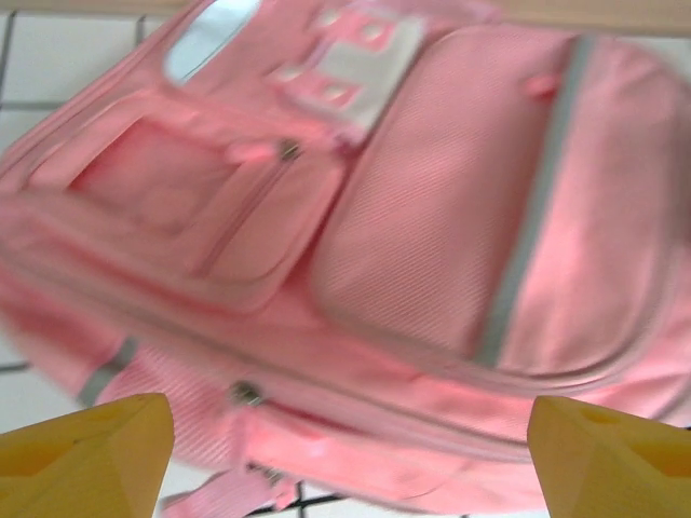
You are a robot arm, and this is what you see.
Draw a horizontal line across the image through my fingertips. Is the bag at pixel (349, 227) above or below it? Above.
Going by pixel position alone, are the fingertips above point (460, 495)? Yes.
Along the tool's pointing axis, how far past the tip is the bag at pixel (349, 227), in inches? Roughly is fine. 5 inches.
